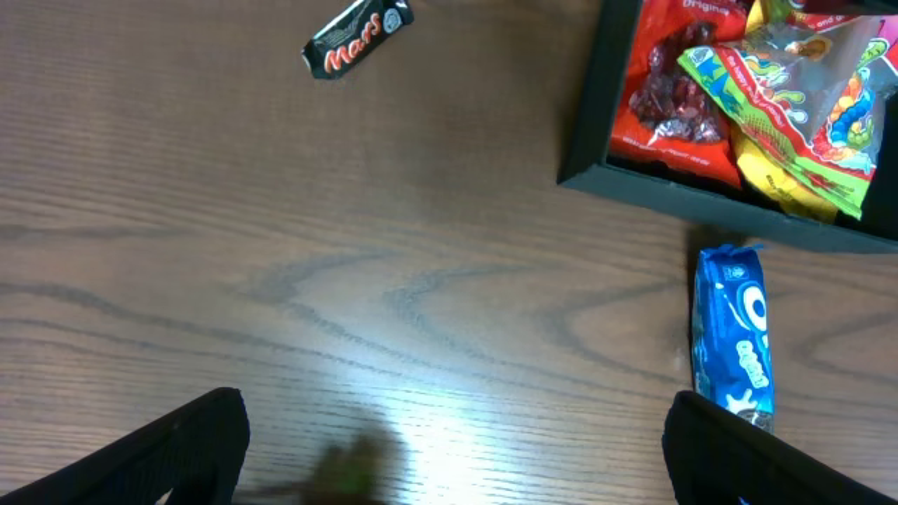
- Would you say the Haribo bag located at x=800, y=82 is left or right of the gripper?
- Right
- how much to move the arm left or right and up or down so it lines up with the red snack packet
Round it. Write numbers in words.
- Fourteen centimetres right / two centimetres up
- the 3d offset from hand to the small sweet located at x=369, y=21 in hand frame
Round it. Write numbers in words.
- Six centimetres left / eight centimetres up / twenty-seven centimetres forward
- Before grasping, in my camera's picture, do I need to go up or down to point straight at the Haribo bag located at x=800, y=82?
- Up
